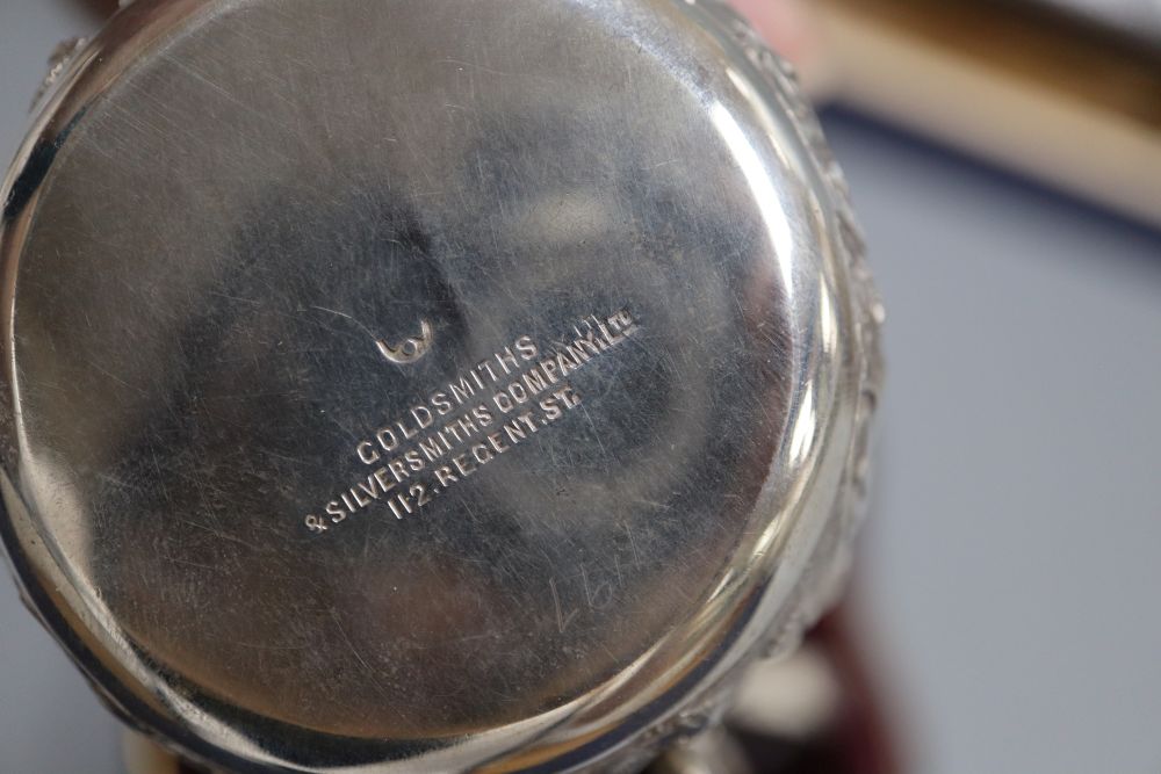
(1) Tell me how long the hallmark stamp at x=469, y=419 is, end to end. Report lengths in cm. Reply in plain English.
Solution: Around 2.0 centimeters long.
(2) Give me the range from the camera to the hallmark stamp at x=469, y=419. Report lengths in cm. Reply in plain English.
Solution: That's 8.8 centimeters.
